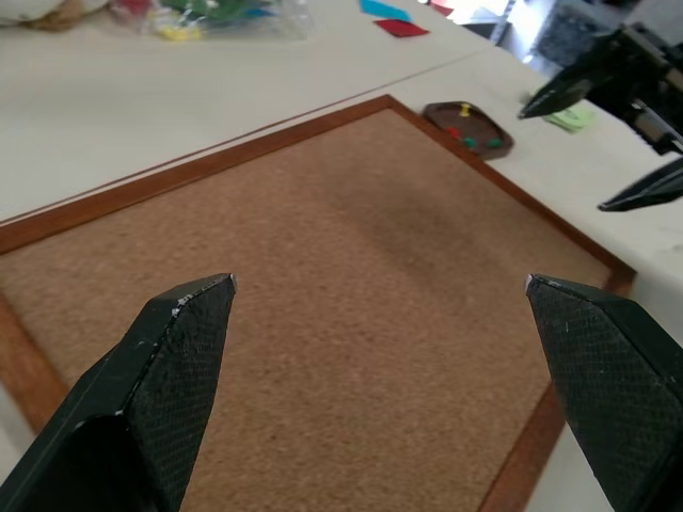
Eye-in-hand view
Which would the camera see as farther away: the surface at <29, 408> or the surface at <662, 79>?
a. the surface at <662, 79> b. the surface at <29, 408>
a

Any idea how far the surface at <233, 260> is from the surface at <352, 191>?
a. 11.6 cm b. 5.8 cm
a

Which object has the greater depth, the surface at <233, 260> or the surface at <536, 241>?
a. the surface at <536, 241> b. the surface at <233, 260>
a

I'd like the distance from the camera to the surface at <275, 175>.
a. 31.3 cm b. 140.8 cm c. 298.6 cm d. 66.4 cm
a

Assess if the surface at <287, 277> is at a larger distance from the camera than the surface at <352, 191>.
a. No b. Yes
a

